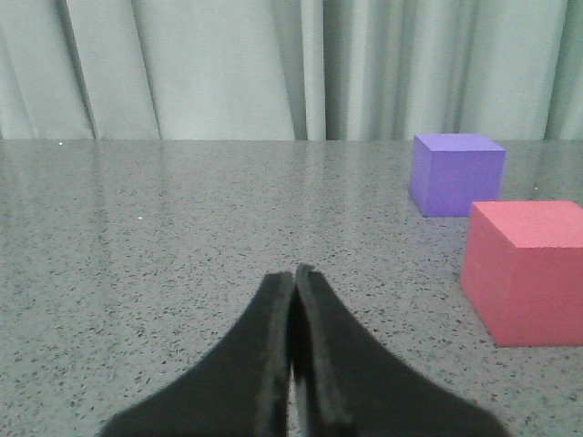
<question>Is the sign of range_to(the pink-red block at <521, 279>) minus range_to(the purple block at <456, 167>) positive or negative?</question>
<answer>negative</answer>
<question>Moving the purple block at <456, 167> away from the photo's centre by pulling: which side is the puller on, right or left?</question>
<answer>right</answer>
<question>Swiping the purple block at <456, 167> away from the gripper: right or left, from the camera's view?</question>
<answer>right</answer>
<question>If the purple block at <456, 167> gets picked up only if it is not closer to the camera than the pink-red block at <521, 279>, does the purple block at <456, 167> get picked up?</question>
<answer>yes</answer>
